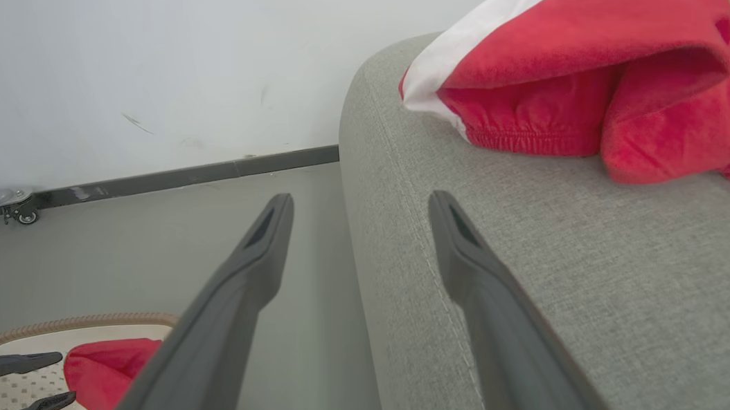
quick q: the caster wheel at (23, 218) under 300 millimeters from the cam?
no
Can you tell me whether the spot at (302, 142) or the grey seat at (557, 276) is closer to the camera?
The grey seat at (557, 276) is the nearer one.
Which one is more distant from the lens: the spot at (153, 171) or the spot at (361, 328)?
The more distant is the spot at (153, 171).
Measure the straight-line distance from the caster wheel at (23, 218) to the grey seat at (557, 276). Give it in mm.
I'd say 1005 millimeters.
